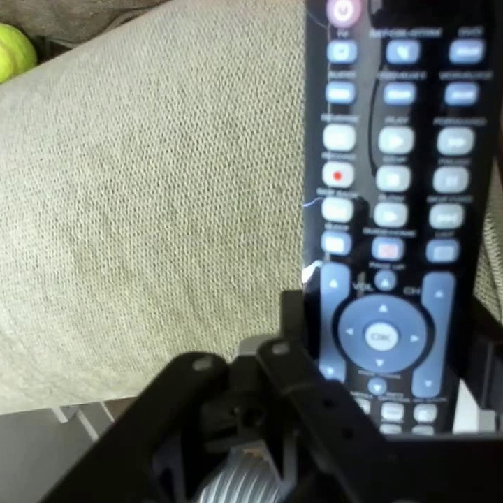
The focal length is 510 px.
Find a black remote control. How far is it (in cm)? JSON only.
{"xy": [407, 56], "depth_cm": 11.9}
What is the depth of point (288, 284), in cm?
31.1
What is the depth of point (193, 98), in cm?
31.1
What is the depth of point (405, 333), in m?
0.147
